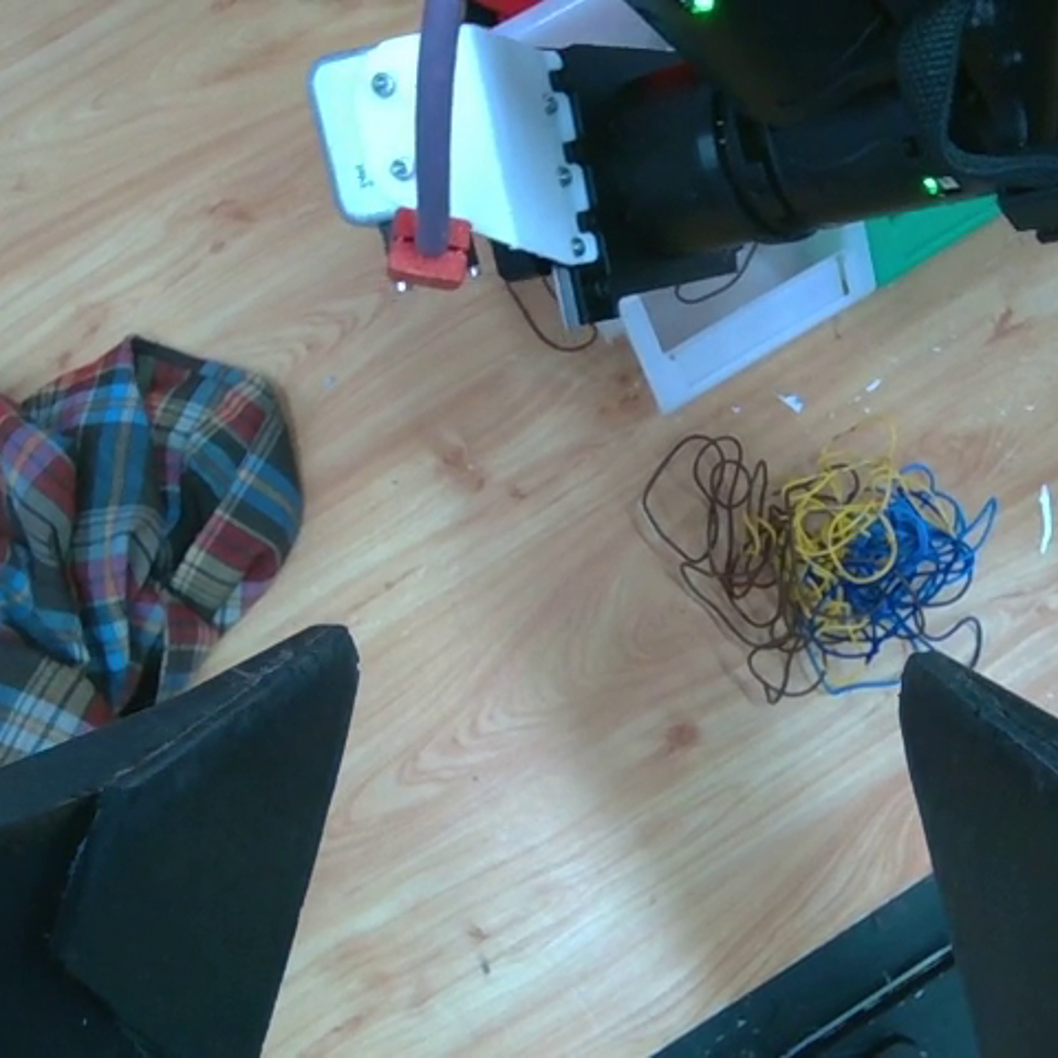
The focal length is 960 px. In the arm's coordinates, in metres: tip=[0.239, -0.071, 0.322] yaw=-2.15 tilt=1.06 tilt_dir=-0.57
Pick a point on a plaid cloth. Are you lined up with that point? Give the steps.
Plaid cloth: pixel (117, 508)
Where the gripper would land if lowered vertically: (637, 697)
Error right in the picture ≈ -0.228 m
Error up in the picture ≈ 0.075 m
Picture right, in the arm's axes = (cos(yaw), sin(yaw)) = (cos(-2.15), sin(-2.15)) = (-0.547, -0.837)
Picture up, in the arm's axes = (-sin(yaw), cos(yaw)) = (0.837, -0.547)
Move = error right × picture right + error up × picture up = -0.228 × (-0.547, -0.837) + 0.075 × (0.837, -0.547) = (0.187, 0.150) m
Goal = tip + move = (0.239, -0.071) + (0.187, 0.150) = (0.426, 0.079) m
Length of the move = √(0.187² + 0.150²) = 0.240 m
Lined up (within 0.02 m)? 0.240 ≥ 0.02, so no
